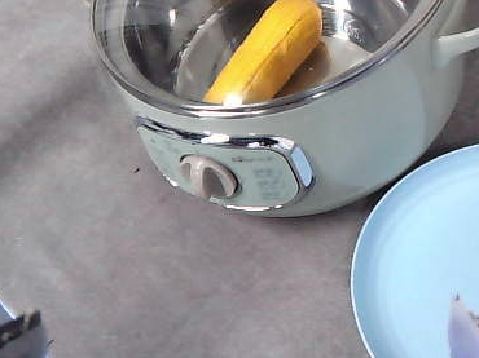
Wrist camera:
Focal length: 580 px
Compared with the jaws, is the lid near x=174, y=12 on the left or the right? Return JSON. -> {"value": "left"}
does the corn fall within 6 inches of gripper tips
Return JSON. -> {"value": false}
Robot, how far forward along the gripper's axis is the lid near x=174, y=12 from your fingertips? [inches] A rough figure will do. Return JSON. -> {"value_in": 14}
